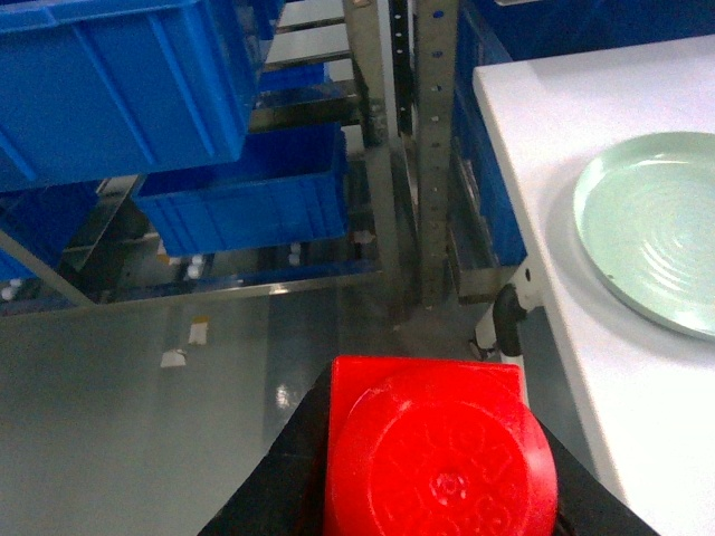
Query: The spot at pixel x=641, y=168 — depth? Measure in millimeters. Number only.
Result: 356
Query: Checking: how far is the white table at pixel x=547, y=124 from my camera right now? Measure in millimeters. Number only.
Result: 406
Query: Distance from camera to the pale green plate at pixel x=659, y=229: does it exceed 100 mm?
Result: Yes.
